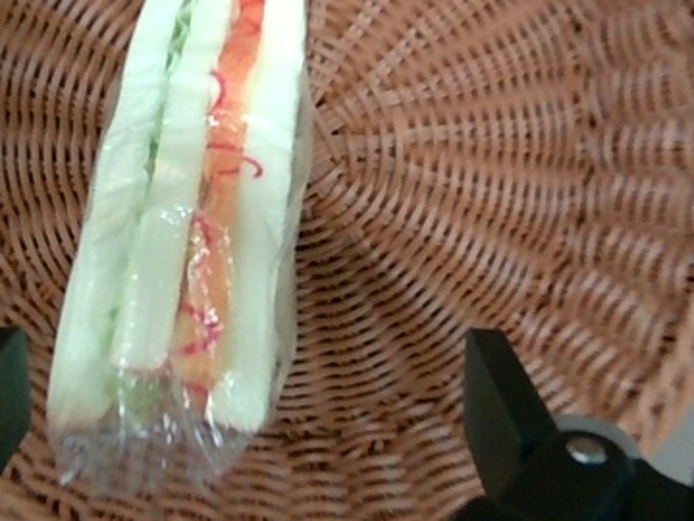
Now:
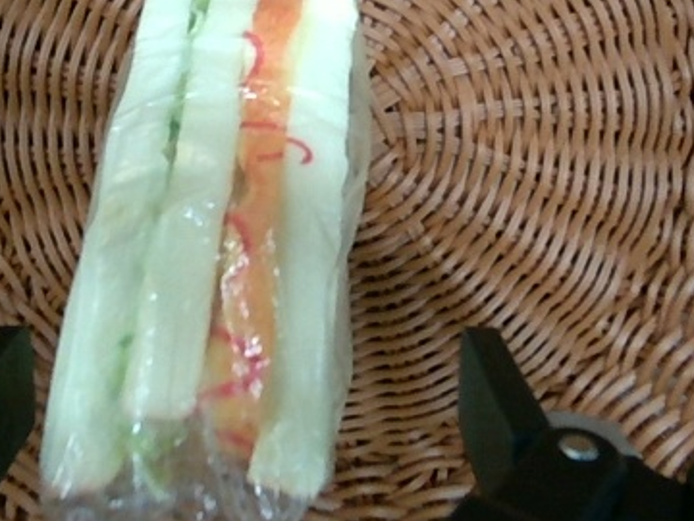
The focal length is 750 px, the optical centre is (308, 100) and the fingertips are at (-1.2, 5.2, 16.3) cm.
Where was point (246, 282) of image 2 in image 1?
[207, 268]
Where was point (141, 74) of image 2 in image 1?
[127, 103]
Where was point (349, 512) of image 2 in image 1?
[298, 476]
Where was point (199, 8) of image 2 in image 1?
[175, 49]
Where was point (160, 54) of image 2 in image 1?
[143, 88]
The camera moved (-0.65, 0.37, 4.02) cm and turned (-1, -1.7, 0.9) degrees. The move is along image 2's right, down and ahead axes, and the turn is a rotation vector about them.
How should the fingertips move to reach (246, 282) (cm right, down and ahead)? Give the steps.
In image 1: (207, 268)
Lens distortion: small
With the camera's turn undone = (207, 268) rotated by (1, 1.7, -0.9) degrees = (232, 255)
Disparity in y = 255 - 282 = -27 px
Pixels from centre = 255 - 100 = 155 px
Depth = (focal length * move down - pixels from centre * move ahead) / disparity = (750 * 0.37 - 155 * 4.02) / (-27) = (277.5 - 623.1) / (-27) = -345.6 / (-27) = 12.8 cm
Right of the camera = (x - centre x) * depth / focal length = (246 - 308) * 12.8 / 750 = -1.1 cm
Down from the camera = (y - centre y) * depth / focal length = (282 - 100) * 12.8 / 750 = 3.1 cm
Offset = (right, down, depth) - fingertips = (-1.1, 3.1, 12.8) - (-1.2, 5.2, 16.3) = (0.1, -2.1, -3.5) cm
Between the fingers? no
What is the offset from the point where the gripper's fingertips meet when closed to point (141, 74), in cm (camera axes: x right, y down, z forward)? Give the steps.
In image 1: (127, 103)
Lens distortion: small
With the camera's turn undone = (127, 103) rotated by (1, 1.7, -0.9) degrees = (150, 93)
Disparity in y = 93 - 74 = 19 px
Pixels from centre = 93 - 100 = -7 px
Depth = (focal length * move down - pixels from centre * move ahead) / disparity = (750 * 0.37 - (-7) * 4.02) / 19 = (277.5 - (-28.14)) / 19 = 305.64 / 19 = 16.1 cm
Right of the camera = (x - centre x) * depth / focal length = (141 - 308) * 16.1 / 750 = -3.6 cm
Down from the camera = (y - centre y) * depth / focal length = (74 - 100) * 16.1 / 750 = -0.6 cm
Offset = (right, down, depth) - fingertips = (-3.6, -0.6, 16.1) - (-1.2, 5.2, 16.3) = (-2.4, -5.8, -0.2) cm
Between the fingers? no
